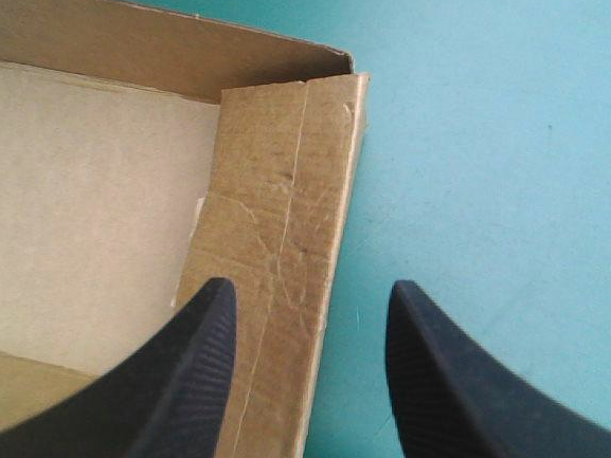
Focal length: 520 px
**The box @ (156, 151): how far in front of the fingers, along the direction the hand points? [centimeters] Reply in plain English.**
The remaining forward travel before the fingers are even with the box @ (156, 151) is 20.0 cm.

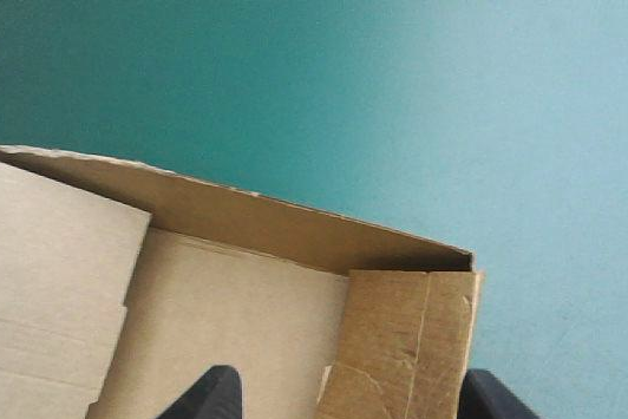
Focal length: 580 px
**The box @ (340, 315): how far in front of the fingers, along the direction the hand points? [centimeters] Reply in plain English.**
The remaining forward travel before the fingers are even with the box @ (340, 315) is 20.5 cm.

